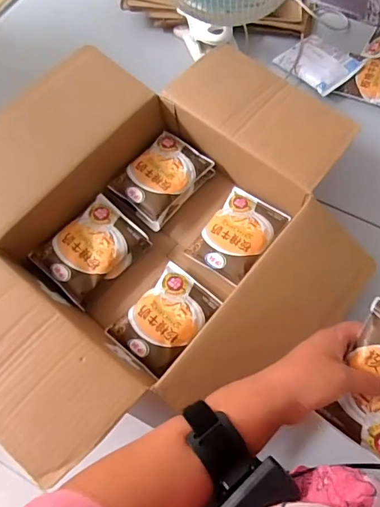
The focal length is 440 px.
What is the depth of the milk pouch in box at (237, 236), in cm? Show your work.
Opposite edges: (263, 201), (210, 269)
Real size ≈ 12.5 cm
Apparent size = √((263 − 210)² + (269 − 201)²) = 86 px
Depth = focal length × real size ÷ apparent size = 440 × 12.5 ÷ 86 = 64.0 cm
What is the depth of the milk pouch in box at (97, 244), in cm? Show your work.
Opposite edges: (54, 284), (127, 217)
Real size ≈ 13.8 cm
Apparent size = √((127 − 54)² + (284 − 217)²) = 99 px
Depth = focal length × real size ÷ apparent size = 440 × 13.8 ÷ 99 = 61.3 cm
